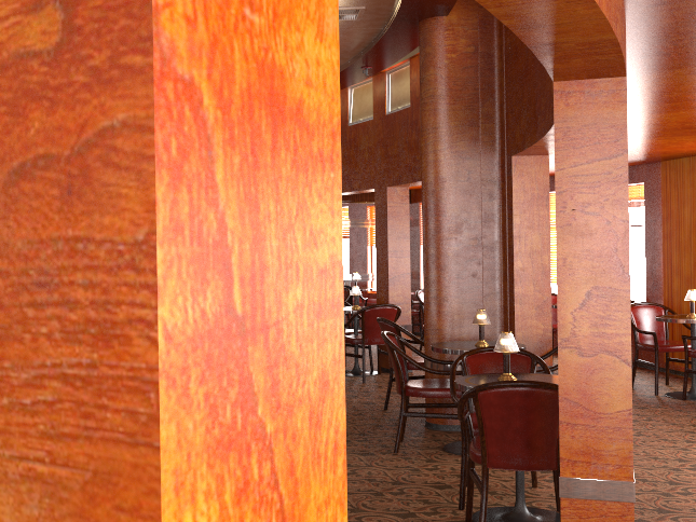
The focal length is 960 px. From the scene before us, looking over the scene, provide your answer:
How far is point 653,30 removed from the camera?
3.81m

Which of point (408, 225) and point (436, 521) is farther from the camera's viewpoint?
point (408, 225)

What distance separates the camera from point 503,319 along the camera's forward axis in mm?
7352

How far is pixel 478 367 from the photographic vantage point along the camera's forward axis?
572 cm

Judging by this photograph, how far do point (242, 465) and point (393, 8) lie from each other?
656 cm

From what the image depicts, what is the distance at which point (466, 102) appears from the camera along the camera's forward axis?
24.0 feet

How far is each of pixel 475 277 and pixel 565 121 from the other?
3.69 metres

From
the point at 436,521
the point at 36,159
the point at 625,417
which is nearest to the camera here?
the point at 36,159

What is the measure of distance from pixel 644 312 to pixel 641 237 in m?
1.67

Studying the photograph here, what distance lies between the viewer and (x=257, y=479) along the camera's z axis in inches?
40.9

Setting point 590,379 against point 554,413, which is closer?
point 590,379

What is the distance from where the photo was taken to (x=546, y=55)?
10.5 feet

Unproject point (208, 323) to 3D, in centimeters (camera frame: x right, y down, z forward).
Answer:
(-14, 6, 97)

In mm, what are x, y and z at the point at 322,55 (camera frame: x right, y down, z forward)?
(-32, -249, 1154)

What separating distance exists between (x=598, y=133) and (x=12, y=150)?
3015mm

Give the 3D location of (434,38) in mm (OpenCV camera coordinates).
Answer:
(654, -1699, 7336)

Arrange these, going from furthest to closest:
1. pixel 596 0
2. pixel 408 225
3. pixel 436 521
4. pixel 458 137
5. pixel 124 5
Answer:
1. pixel 408 225
2. pixel 458 137
3. pixel 436 521
4. pixel 596 0
5. pixel 124 5

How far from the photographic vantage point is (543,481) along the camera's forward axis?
19.1 feet

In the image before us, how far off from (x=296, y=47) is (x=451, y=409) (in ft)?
21.2

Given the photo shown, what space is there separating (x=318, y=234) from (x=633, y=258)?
10.5 meters

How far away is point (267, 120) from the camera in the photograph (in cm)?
106

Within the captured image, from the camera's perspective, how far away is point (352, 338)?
10054 millimetres
